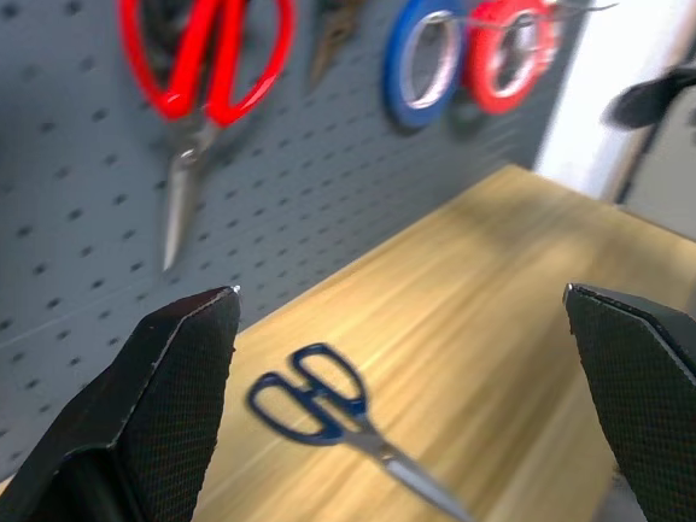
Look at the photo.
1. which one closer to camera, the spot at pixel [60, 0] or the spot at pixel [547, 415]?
the spot at pixel [60, 0]
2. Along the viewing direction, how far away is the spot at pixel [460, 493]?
30.0 centimeters
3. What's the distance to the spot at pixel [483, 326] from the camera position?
42.1 centimeters
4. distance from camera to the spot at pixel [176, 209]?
28.9 centimeters
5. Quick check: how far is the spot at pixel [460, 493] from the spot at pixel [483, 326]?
15.9 centimeters
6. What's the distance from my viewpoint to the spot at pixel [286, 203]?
37.6 centimeters
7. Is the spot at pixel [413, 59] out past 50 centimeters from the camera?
nope
